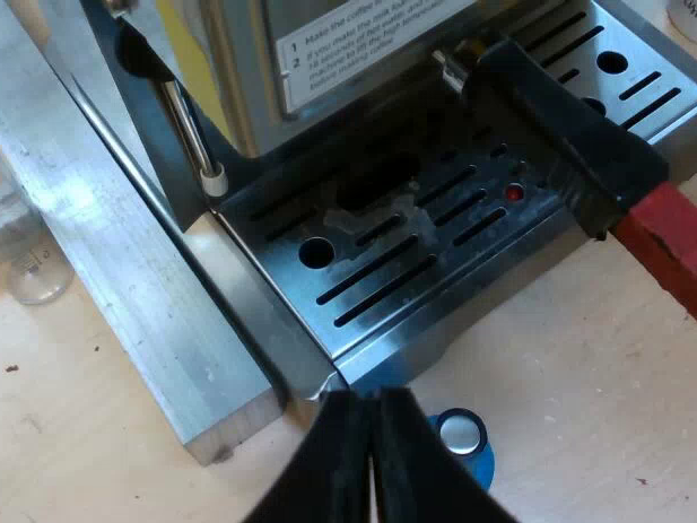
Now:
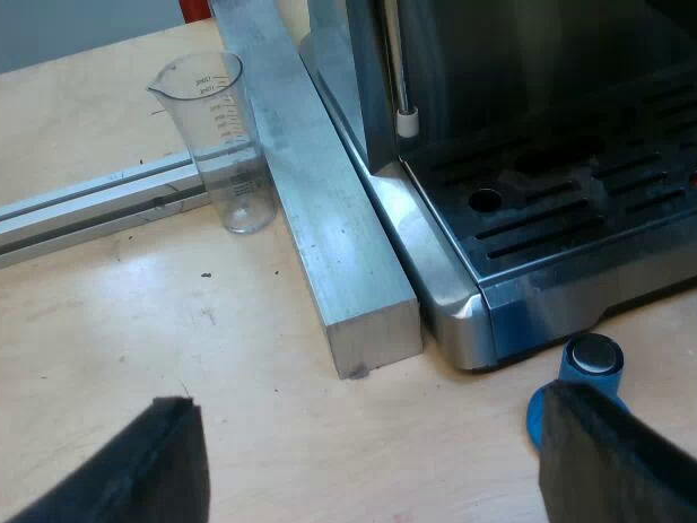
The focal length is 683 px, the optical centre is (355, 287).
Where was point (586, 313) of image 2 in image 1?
[434, 350]
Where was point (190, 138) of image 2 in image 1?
out of view
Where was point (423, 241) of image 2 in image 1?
[261, 314]
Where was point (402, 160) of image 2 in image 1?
[215, 212]
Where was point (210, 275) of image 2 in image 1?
[17, 367]
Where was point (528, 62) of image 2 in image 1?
hidden
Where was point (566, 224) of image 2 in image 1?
[402, 269]
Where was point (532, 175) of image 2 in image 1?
[357, 212]
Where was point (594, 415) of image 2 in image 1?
on the gripper
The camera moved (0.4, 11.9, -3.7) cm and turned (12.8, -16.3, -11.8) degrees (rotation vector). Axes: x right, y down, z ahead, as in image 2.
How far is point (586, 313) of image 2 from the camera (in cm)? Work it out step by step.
In image 1: (434, 350)
Lens distortion: small
Corrected for the turn = (434, 350) rotated by (-12.8, 16.3, 11.8) degrees = (619, 560)
Disparity in y = 560 - 313 = 247 px
Pixels from centre = 560 - 287 = 273 px
Depth = (focal length · move down - pixels from centre · move ahead) / disparity = (683 · 11.9 - 273 · (-3.7)) / 247 = (8127.7 - (-1010.1)) / 247 = 9137.8 / 247 = 37.0 cm
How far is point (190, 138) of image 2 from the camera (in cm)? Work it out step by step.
In image 1: out of view, so can't triangulate
Depth ≈ 42.1 cm
